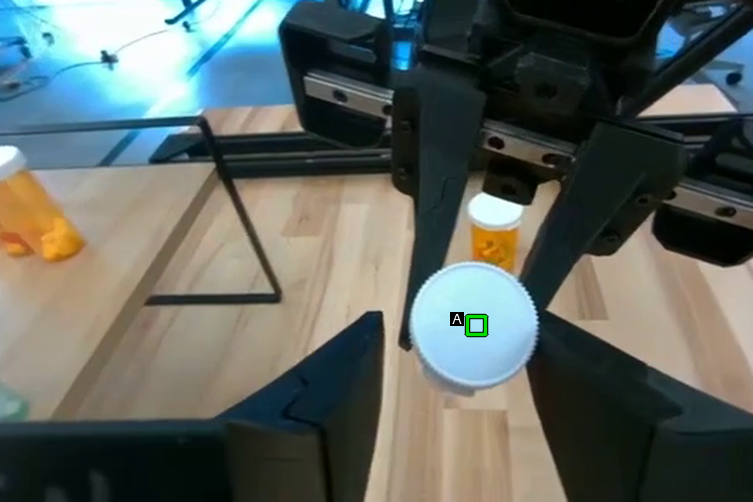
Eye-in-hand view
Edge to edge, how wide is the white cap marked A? ~2.6 centimeters
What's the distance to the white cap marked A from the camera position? ~9.3 centimeters
